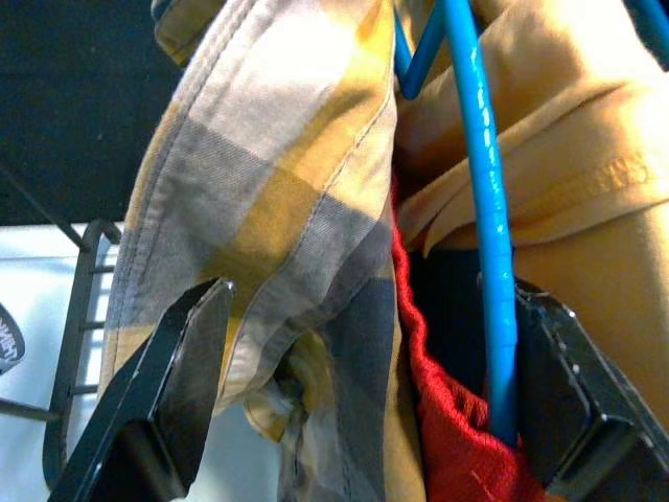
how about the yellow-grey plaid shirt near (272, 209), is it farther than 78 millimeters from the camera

yes

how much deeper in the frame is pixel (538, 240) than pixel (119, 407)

38 millimeters

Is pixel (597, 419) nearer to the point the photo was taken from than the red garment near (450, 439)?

yes

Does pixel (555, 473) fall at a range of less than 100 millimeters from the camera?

yes

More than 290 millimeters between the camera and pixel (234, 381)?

no

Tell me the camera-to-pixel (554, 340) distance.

76 millimeters

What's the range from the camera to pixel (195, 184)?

96 millimeters

